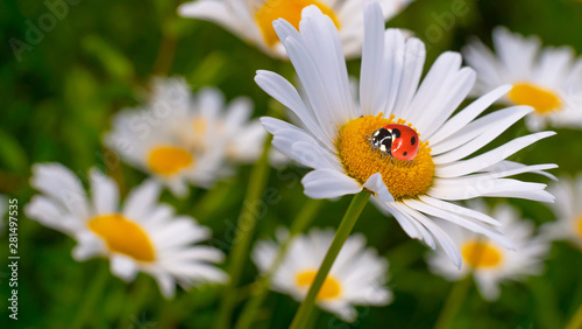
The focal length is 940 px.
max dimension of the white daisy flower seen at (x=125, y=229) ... 4 cm
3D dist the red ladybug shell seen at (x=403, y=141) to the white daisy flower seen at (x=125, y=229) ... 8 cm
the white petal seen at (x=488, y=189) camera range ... 13 cm
